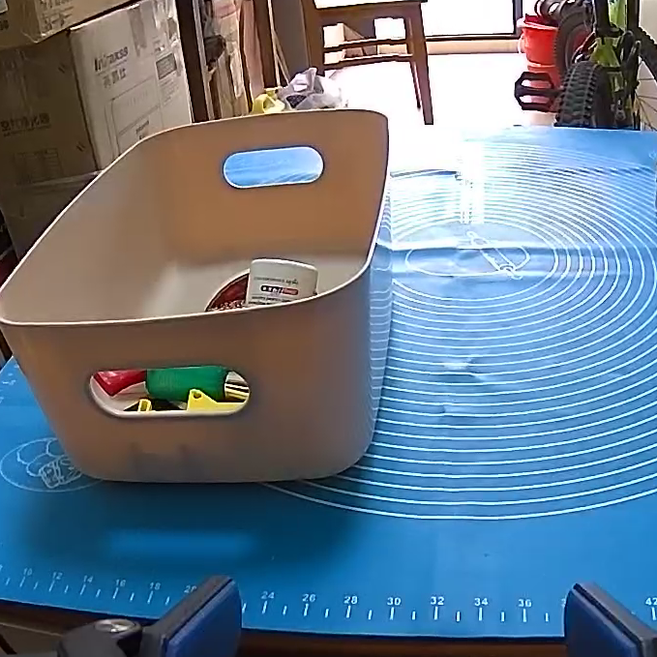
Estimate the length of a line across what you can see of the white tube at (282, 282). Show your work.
Actual size ≈ 3.7 cm
Edge pixels: (248, 282), (317, 282)
Size in pixels = 317 − 248 = 69 px
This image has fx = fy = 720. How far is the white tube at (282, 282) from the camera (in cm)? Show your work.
Distance = focal length × actual size / size in pixels = 720 × 3.7 / 69 = 38.6 cm
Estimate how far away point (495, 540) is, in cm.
34.6
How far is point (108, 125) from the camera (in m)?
1.060
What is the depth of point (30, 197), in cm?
111.0
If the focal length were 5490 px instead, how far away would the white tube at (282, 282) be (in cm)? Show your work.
Distance = focal length × actual size / size in pixels = 5490 × 3.7 / 69 = 294.4 cm
